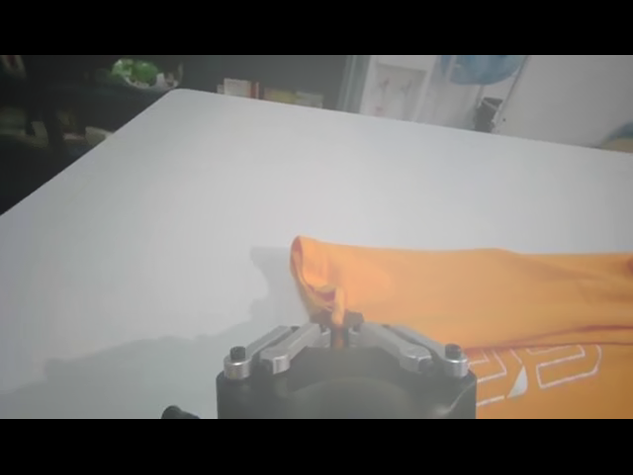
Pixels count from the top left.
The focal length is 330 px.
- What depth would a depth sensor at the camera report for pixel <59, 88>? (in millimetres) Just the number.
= 1679
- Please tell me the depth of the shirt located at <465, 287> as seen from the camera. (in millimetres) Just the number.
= 260
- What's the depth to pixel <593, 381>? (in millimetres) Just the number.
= 236
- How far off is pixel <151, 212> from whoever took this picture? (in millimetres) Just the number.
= 279
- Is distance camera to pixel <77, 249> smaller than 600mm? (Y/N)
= Y
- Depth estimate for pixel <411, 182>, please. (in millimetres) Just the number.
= 394
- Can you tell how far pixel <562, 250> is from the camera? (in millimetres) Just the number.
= 319
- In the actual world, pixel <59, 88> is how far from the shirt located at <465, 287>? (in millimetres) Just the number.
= 2207
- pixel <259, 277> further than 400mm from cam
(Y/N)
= N
